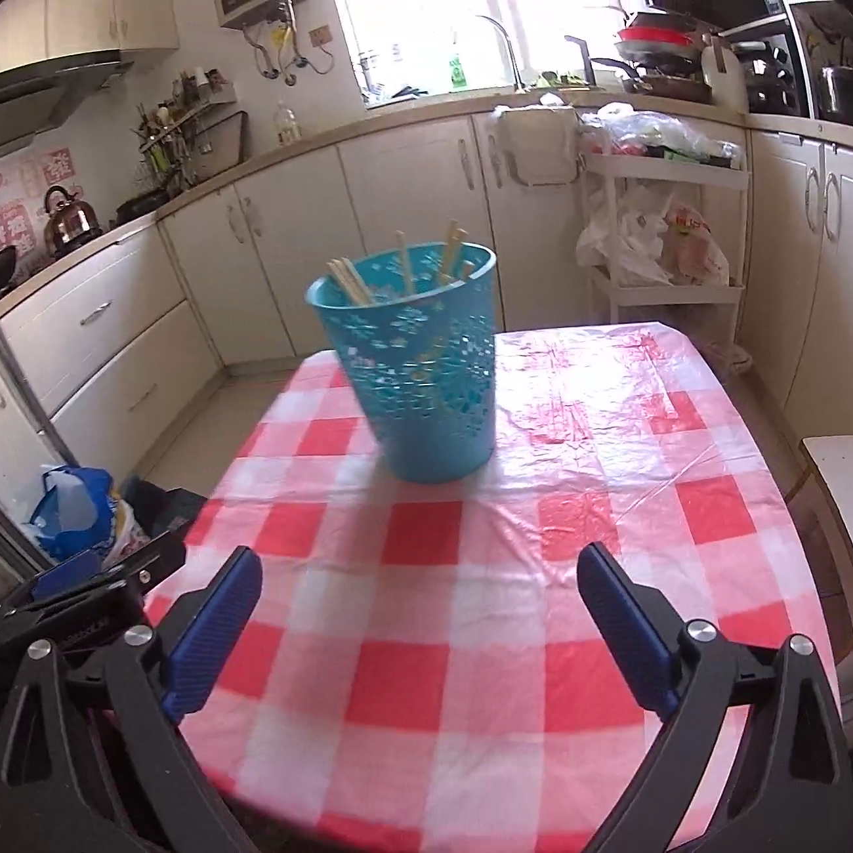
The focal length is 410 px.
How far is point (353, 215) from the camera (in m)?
1.015
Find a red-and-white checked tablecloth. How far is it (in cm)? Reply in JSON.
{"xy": [451, 591], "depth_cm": 24.7}
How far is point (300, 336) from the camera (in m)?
1.347
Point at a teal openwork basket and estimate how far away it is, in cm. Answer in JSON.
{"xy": [428, 388], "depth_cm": 25.7}
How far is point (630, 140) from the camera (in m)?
0.541
